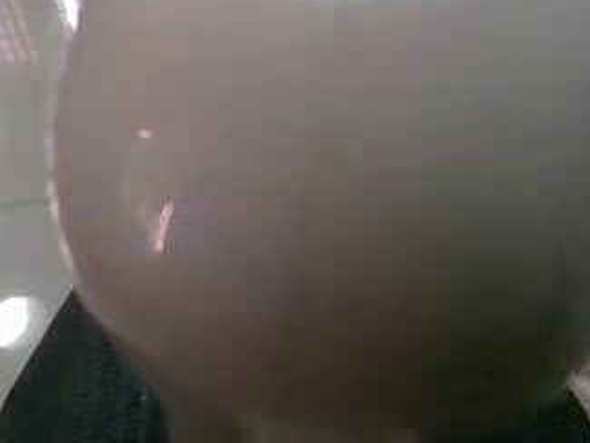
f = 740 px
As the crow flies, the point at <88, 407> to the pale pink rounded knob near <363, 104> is 1.3in.
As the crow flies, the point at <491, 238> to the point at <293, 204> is 0.6in.
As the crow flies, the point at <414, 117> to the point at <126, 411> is 1.3in.
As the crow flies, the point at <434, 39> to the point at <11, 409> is 1.8in.
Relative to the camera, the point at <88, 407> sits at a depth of 2.4in.
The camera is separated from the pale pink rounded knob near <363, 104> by 2.2in.
